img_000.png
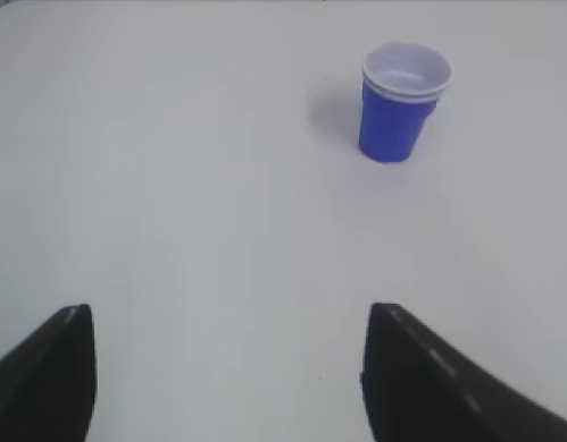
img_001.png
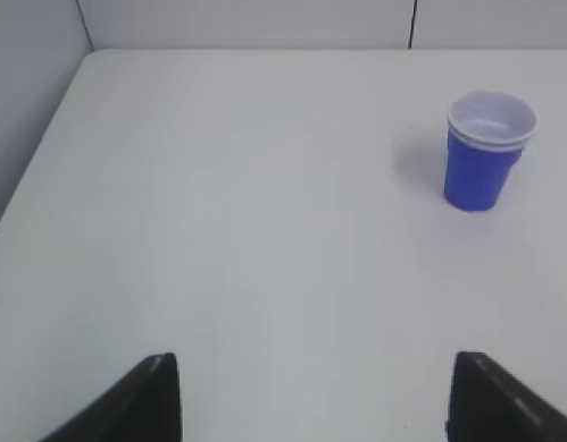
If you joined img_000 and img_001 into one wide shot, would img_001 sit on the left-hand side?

yes

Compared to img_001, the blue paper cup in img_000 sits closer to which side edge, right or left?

left

